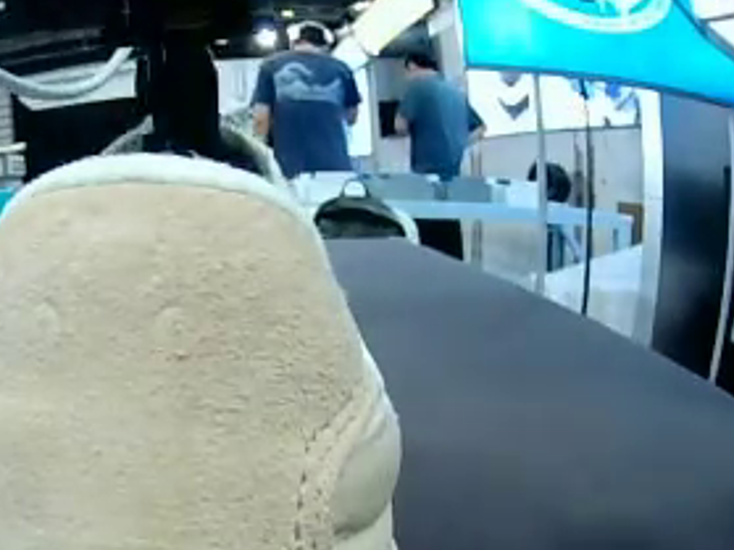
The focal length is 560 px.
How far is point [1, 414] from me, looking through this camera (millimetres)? 61 mm, roughly.
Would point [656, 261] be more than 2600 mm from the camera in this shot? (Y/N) N
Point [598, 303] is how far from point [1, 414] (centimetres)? Just about 201.1 cm.
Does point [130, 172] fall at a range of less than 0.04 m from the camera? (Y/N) N
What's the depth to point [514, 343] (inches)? About 17.2 in.
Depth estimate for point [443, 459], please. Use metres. Close to 0.245 m.
